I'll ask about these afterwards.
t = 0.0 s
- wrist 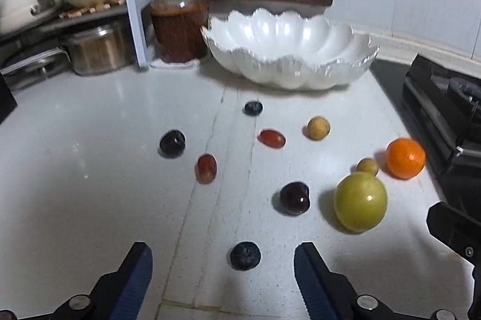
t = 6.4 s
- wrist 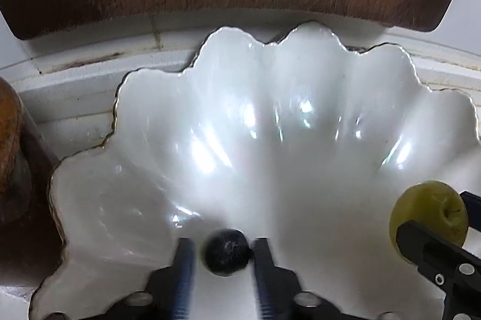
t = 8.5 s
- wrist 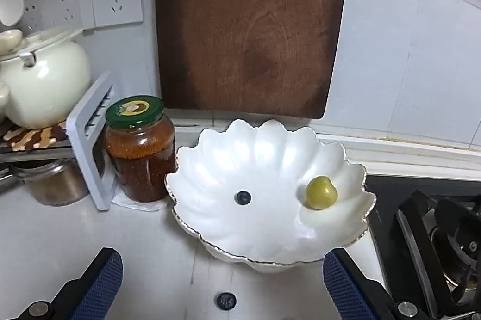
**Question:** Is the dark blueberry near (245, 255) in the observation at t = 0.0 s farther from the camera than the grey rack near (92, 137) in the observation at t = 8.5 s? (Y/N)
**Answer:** N

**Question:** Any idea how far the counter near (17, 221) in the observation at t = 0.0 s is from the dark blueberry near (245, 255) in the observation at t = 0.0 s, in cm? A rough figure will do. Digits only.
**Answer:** 23

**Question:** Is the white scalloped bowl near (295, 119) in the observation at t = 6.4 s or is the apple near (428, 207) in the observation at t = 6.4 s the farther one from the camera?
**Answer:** white scalloped bowl

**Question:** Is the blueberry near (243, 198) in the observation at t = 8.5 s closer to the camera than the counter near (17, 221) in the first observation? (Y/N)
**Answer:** N

